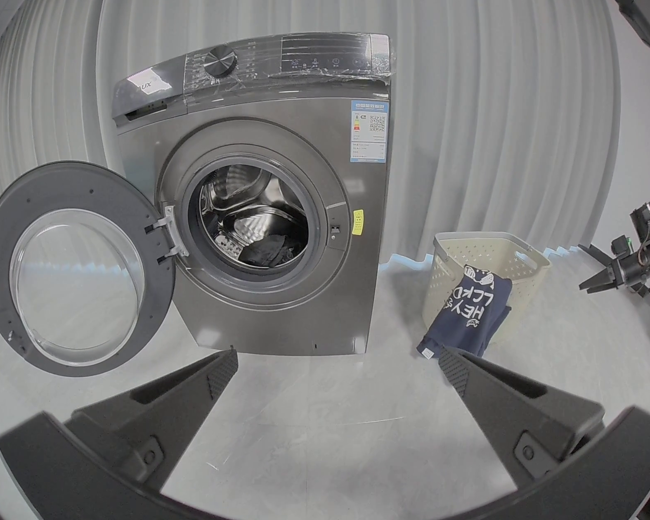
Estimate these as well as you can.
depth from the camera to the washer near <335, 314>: 57 cm
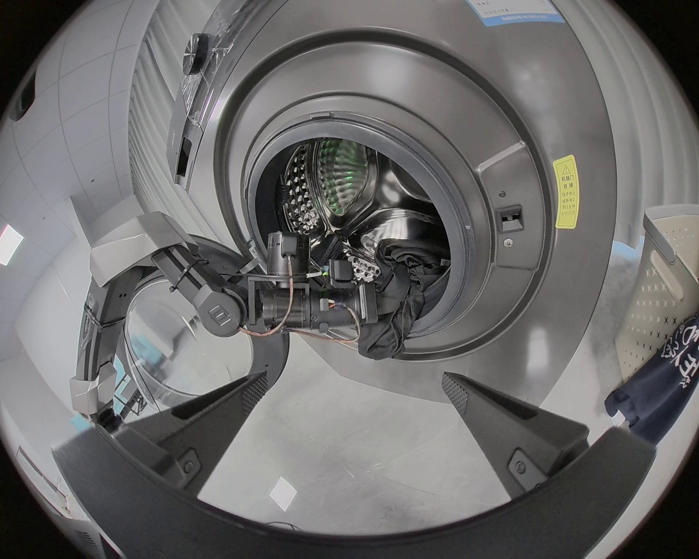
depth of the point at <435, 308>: 22 cm
